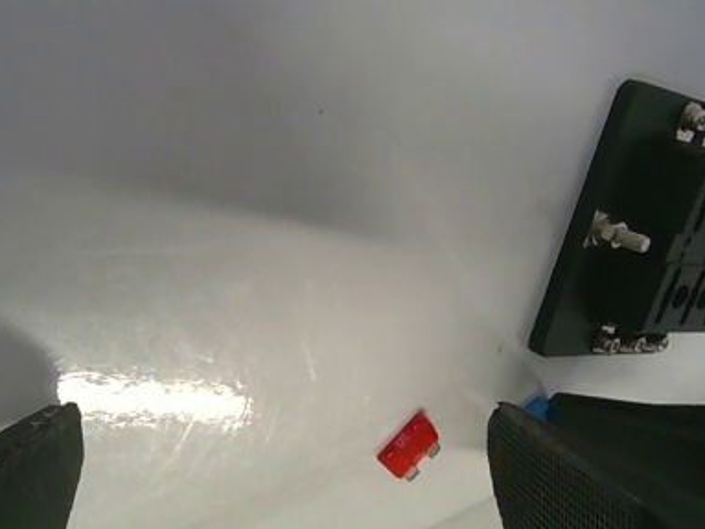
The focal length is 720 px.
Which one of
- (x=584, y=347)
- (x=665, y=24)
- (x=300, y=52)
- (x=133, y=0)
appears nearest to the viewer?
(x=133, y=0)

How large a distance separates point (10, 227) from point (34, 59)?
3.1 centimetres

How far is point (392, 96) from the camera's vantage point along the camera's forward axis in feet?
0.56

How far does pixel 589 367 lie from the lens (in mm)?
260

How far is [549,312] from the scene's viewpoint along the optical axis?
0.23 m

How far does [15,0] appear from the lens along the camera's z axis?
0.12 m

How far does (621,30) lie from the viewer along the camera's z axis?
207 mm

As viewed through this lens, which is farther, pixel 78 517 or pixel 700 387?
pixel 700 387

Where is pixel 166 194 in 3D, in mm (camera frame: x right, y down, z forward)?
(-39, -14, 148)

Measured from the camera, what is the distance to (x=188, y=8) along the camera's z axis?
0.455 feet

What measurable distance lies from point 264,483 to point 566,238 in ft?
0.38

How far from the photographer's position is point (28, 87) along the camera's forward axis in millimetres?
127

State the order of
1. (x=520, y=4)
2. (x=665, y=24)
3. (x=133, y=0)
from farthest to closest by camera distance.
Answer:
(x=665, y=24) > (x=520, y=4) > (x=133, y=0)

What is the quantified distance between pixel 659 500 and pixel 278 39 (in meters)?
0.11

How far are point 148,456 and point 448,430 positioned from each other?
0.10 meters

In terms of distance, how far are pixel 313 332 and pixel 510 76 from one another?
0.08 metres

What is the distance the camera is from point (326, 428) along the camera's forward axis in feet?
0.65

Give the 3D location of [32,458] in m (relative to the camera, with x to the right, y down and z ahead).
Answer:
(-0.054, 0.032, 0.114)

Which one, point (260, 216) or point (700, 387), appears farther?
point (700, 387)

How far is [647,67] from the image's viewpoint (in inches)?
8.60

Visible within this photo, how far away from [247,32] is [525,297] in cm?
12.2

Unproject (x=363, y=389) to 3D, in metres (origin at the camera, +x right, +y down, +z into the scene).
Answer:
(0.003, 0.035, 0.201)

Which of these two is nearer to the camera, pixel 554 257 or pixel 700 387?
pixel 554 257
